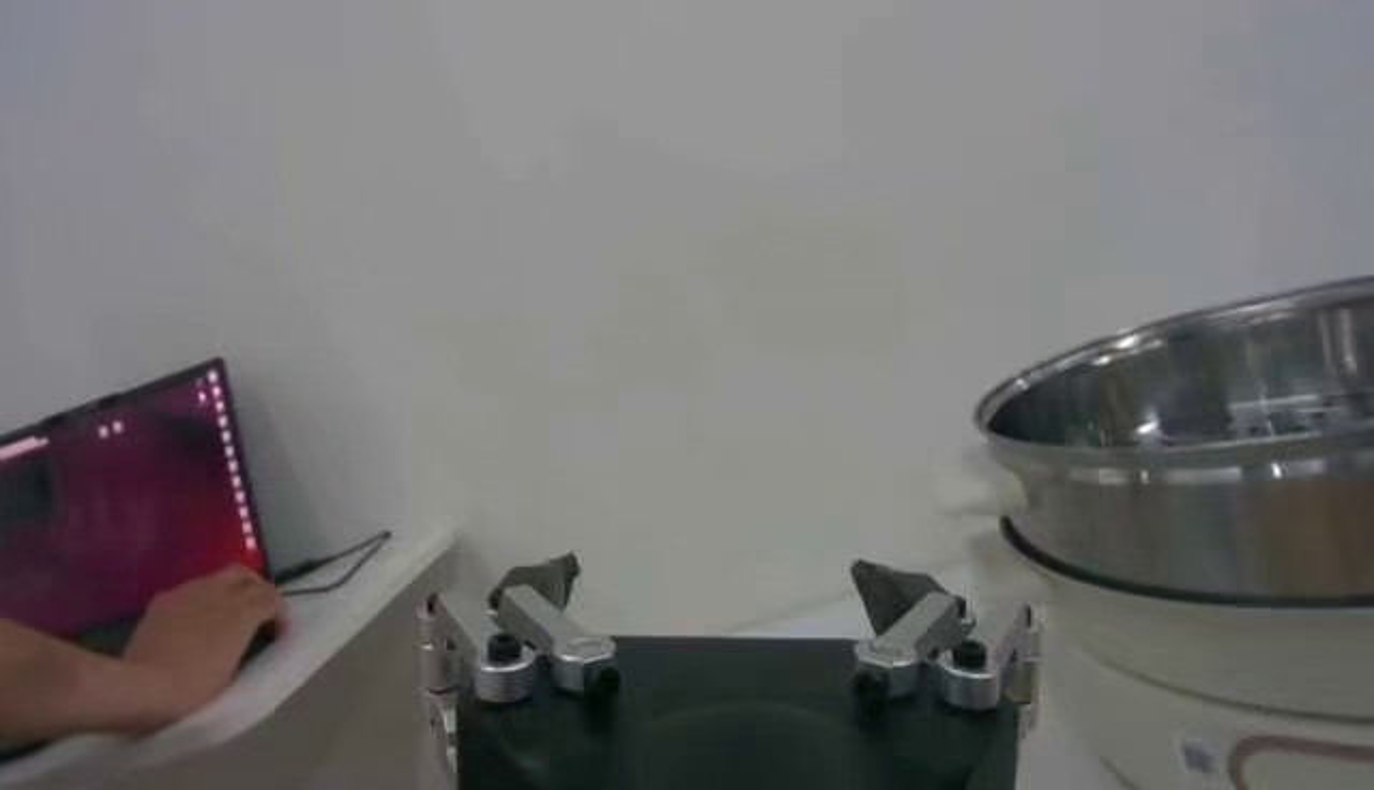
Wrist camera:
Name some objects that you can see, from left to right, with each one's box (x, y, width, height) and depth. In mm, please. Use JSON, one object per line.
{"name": "black laptop", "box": [0, 359, 268, 294], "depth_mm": 746}
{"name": "white rice cooker", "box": [953, 279, 421, 511], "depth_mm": 298}
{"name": "stainless steel bowl", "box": [975, 277, 399, 328], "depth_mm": 282}

